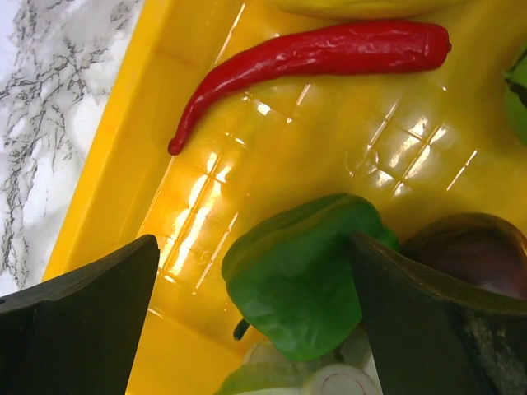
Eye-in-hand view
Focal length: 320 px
quick check: the red pepper at pixel (380, 47) left or right of the tool tip
right
Tool tip moves 100 mm along its heading. Still short of the red pepper at pixel (380, 47) afterwards?
no
Estimate the straight-line distance from the gripper tips to the green toy pepper at pixel (286, 271).
20 mm
